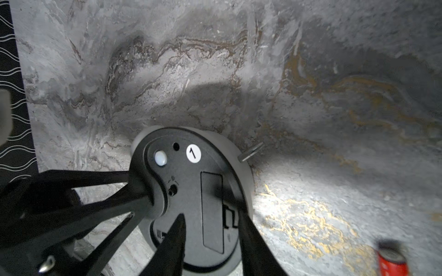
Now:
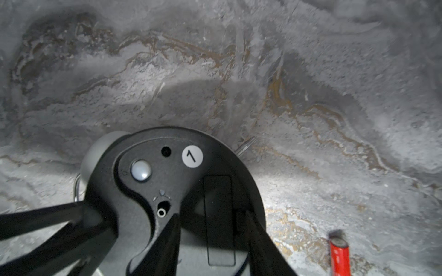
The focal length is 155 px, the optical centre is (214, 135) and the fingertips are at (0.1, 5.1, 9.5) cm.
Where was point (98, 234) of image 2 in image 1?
[139, 198]
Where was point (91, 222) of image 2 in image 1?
[134, 188]
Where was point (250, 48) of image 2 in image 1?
[263, 29]
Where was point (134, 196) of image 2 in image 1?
[155, 176]
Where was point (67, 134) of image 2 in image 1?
[133, 127]
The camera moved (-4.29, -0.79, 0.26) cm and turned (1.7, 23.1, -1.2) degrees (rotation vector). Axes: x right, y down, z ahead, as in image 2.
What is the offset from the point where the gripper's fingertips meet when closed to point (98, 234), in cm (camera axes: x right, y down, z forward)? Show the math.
In image 1: (139, 198)
Lens distortion: small
Without the rotation = (139, 198) rotated by (-1.7, -23.1, 1.2) degrees = (31, 225)
Shift in x = 31 − 98 = -67 px
Pixels from centre = 31 − 214 = -183 px
Depth = (focal length × move right − pixels from centre × move ahead) / shift = (155 × (-4.29) − (-183) × 0.26) / (-67) = (-664.95 − (-47.58)) / (-67) = -617.37 / (-67) = 9.2 cm
Right of the camera ≈ -6.9 cm
Down from the camera ≈ 5.6 cm
Offset = (right, down, depth) − fingertips = (-6.9, 5.6, 9.2) − (0.1, 5.1, 9.5) = (-7.0, 0.5, -0.3) cm
Between the fingers? no
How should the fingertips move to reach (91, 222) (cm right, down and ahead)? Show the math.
In image 1: (134, 188)
Lens distortion: small
Without the rotation = (134, 188) rotated by (-1.7, -23.1, 1.2) degrees = (22, 212)
Shift in x = 22 − 91 = -69 px
Pixels from centre = 22 − 214 = -192 px
Depth = (focal length × move right − pixels from centre × move ahead) / shift = (155 × (-4.29) − (-192) × 0.26) / (-69) = (-664.95 − (-49.92)) / (-69) = -615.03 / (-69) = 8.9 cm
Right of the camera ≈ -7.1 cm
Down from the camera ≈ 4.7 cm
Offset = (right, down, depth) − fingertips = (-7.1, 4.7, 8.9) − (0.1, 5.1, 9.5) = (-7.2, -0.4, -0.6) cm
Between the fingers? no
